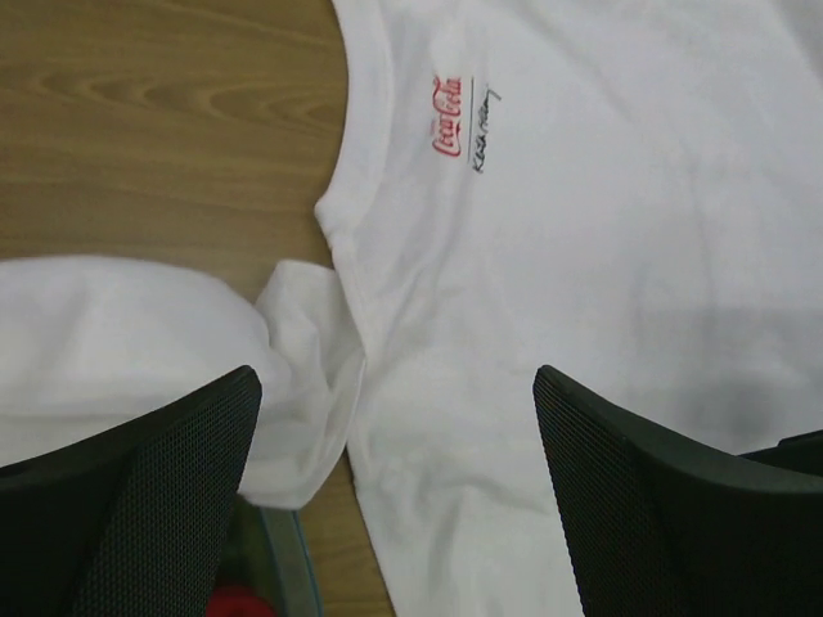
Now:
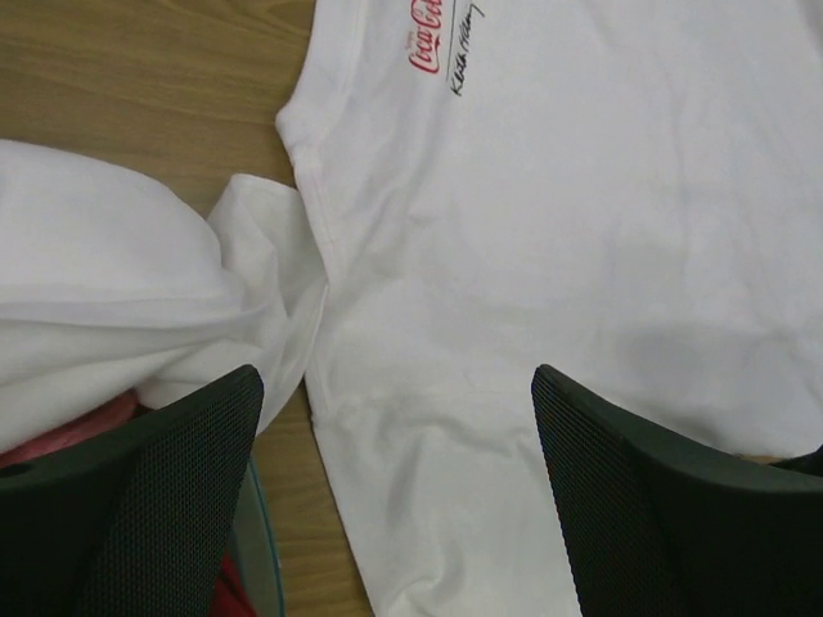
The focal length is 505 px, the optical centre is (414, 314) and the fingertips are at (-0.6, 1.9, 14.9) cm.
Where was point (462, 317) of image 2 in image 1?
[493, 380]
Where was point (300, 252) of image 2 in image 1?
[339, 328]
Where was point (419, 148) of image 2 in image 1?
[446, 225]
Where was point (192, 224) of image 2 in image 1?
[242, 311]
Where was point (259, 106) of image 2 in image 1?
[299, 197]
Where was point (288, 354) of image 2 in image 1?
[331, 424]
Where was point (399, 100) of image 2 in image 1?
[425, 183]
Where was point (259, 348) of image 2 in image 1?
[305, 423]
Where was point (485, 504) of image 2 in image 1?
[523, 563]
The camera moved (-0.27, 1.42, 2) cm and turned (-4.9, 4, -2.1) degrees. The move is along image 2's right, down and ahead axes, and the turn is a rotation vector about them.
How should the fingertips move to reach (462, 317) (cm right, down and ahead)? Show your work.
Match in image 1: (493, 380)
Lens distortion: small
With the camera's turn undone = (493, 380) rotated by (4.9, -4, 2.1) degrees = (455, 338)
Disparity in y = 338 - 317 = 21 px
Pixels from centre = 338 - 314 = 24 px
Depth = (focal length × move down - pixels from centre × move ahead) / disparity = (505 × 1.42 - 24 × 2) / 21 = (717.1 - 48) / 21 = 669.1 / 21 = 31.9 cm
Right of the camera = (x - centre x) × depth / focal length = (462 - 414) × 31.9 / 505 = 3.0 cm
Down from the camera = (y - centre y) × depth / focal length = (317 - 314) × 31.9 / 505 = 0.2 cm
From the fingertips = (right, down, depth) - fingertips = (3.0, 0.2, 31.9) - (-0.6, 1.9, 14.9) = (3.6, -1.7, 17.0) cm
Between the fingers? no
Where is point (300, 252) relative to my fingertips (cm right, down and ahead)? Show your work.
Match in image 1: (339, 328)
Lens distortion: small
With the camera's turn undone = (339, 328) rotated by (4.9, -4, 2.1) degrees = (303, 281)
Disparity in y = 281 - 252 = 29 px
Pixels from centre = 281 - 314 = -33 px
Depth = (focal length × move down - pixels from centre × move ahead) / disparity = (505 × 1.42 - (-33) × 2) / 29 = (717.1 - (-66)) / 29 = 783.1 / 29 = 27.0 cm
Right of the camera = (x - centre x) × depth / focal length = (300 - 414) × 27.0 / 505 = -6.1 cm
Down from the camera = (y - centre y) × depth / focal length = (252 - 314) × 27.0 / 505 = -3.3 cm
From the fingertips = (right, down, depth) - fingertips = (-6.1, -3.3, 27.0) - (-0.6, 1.9, 14.9) = (-5.5, -5.2, 12.1) cm
Between the fingers? no
